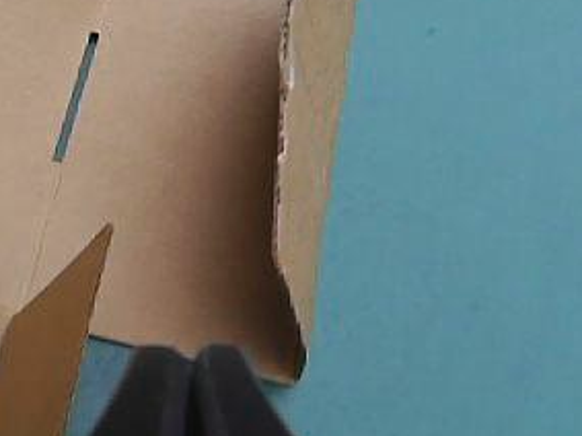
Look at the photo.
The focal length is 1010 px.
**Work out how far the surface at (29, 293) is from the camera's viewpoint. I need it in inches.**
Estimated at 14 inches.

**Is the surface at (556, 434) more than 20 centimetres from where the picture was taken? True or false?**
True

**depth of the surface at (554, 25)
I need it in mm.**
468 millimetres or so.

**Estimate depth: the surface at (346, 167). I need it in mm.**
Roughly 410 millimetres.

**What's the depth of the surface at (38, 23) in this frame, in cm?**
Its depth is about 40 centimetres.

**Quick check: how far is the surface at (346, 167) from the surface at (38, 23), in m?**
0.14 metres

